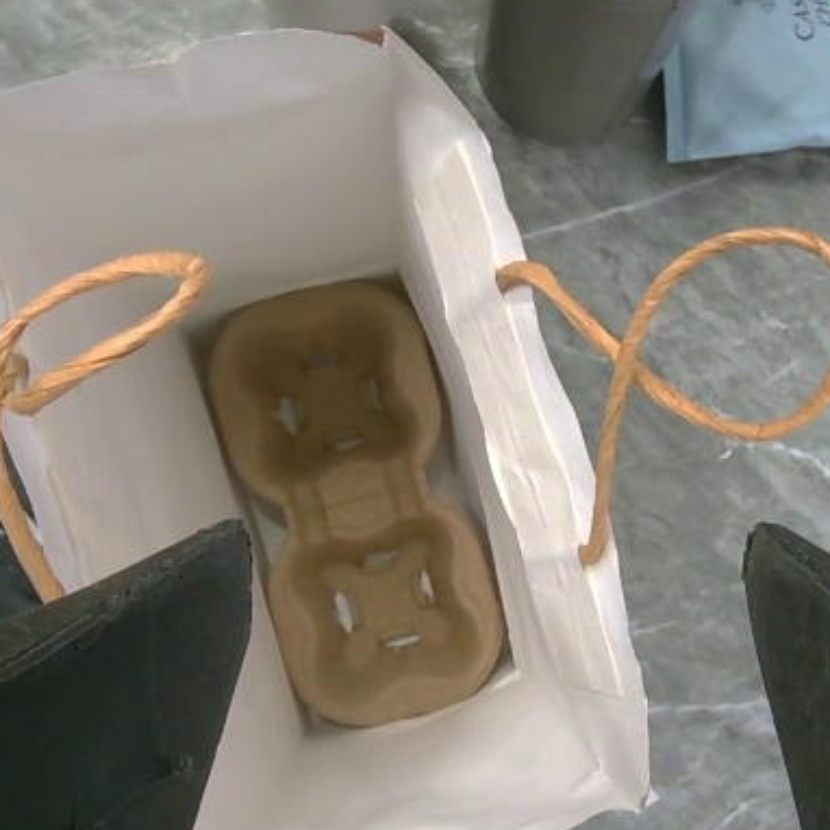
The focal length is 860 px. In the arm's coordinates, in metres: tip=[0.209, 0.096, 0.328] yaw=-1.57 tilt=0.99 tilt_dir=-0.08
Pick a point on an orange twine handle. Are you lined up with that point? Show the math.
Orange twine handle: pixel (3, 387)
Going straight down, the gripper lands at: (450, 534)
Gap right in the image ≈ -0.095 m
Gap up in the image ≈ 0.029 m
Image right, in the arm's axes = (cos(yaw), sin(yaw)) = (cos(-1.57), sin(-1.57)) = (0.001, -1.000)
Image up, in the arm's axes = (-sin(yaw), cos(yaw)) = (1.000, 0.001)
Move = gap right * image right + gap up * image up = -0.095 * (0.001, -1.000) + 0.029 * (1.000, 0.001) = (0.029, 0.095) m
Goal = tip + move = (0.209, 0.096) + (0.029, 0.095) = (0.238, 0.191) m
Distance to move = sqrt(0.029^2 + 0.095^2) = 0.099 m
Lined up (within 0.02 m)? 0.099 >= 0.02, so no
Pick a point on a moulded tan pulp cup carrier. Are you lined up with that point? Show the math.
Moulded tan pulp cup carrier: pixel (322, 376)
Going straight down, the gripper lands at: (450, 534)
Gap right in the image ≈ -0.067 m
Gap up in the image ≈ 0.081 m
Image right, in the arm's axes = (cos(yaw), sin(yaw)) = (cos(-1.57), sin(-1.57)) = (0.001, -1.000)
Image up, in the arm's axes = (-sin(yaw), cos(yaw)) = (1.000, 0.001)
Move = gap right * image right + gap up * image up = -0.067 * (0.001, -1.000) + 0.081 * (1.000, 0.001) = (0.081, 0.067) m
Goal = tip + move = (0.209, 0.096) + (0.081, 0.067) = (0.290, 0.163) m
Distance to move = sqrt(0.081^2 + 0.067^2) = 0.105 m
Lined up (within 0.02 m)? 0.105 >= 0.02, so no
